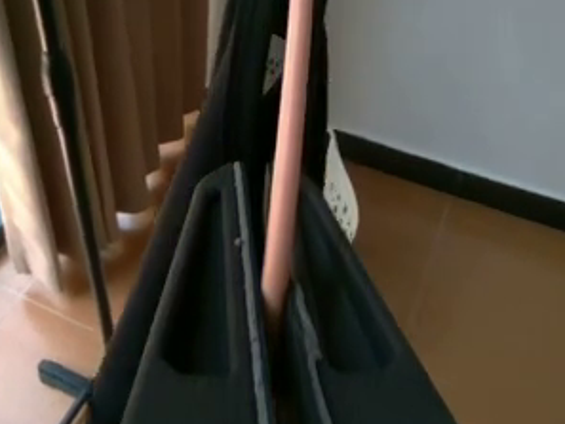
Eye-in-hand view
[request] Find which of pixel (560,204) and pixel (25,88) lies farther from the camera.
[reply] Pixel (560,204).
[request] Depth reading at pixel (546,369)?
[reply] 139 cm.
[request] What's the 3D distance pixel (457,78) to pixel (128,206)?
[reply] 86 cm.
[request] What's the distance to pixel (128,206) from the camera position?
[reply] 147 cm.
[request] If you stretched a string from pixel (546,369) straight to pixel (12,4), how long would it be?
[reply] 128 cm.
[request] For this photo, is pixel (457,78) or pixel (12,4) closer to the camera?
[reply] Pixel (12,4).
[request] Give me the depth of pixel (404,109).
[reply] 167 cm.
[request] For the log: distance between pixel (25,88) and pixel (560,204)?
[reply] 131 cm.
